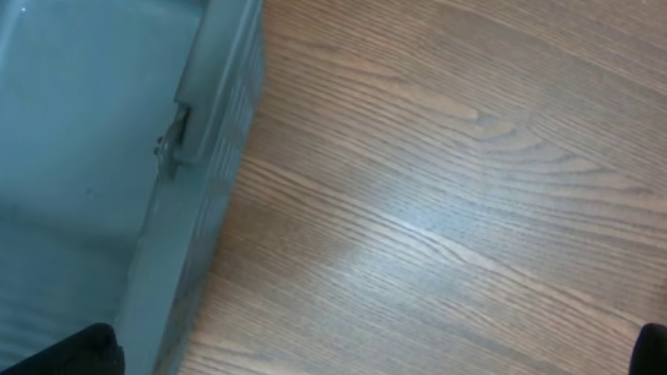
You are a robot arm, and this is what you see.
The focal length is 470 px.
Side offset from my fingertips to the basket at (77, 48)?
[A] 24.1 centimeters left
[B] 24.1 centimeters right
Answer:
A
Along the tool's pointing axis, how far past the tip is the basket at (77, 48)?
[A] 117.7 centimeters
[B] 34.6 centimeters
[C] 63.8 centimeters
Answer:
B
